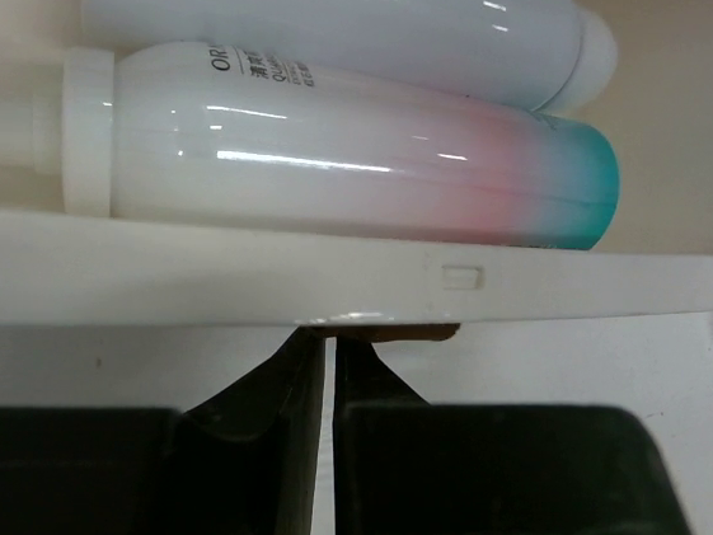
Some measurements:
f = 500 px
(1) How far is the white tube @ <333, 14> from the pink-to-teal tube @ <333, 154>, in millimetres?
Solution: Approximately 39 mm.
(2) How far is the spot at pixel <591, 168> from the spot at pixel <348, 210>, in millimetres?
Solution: Approximately 75 mm.
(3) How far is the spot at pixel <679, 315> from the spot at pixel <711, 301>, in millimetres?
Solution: Approximately 270 mm.
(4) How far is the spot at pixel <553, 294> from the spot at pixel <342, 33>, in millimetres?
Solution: Approximately 81 mm.
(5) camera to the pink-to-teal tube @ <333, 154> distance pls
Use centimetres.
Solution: Approximately 11.1 cm.
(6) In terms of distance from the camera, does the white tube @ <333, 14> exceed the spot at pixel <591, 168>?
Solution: No.
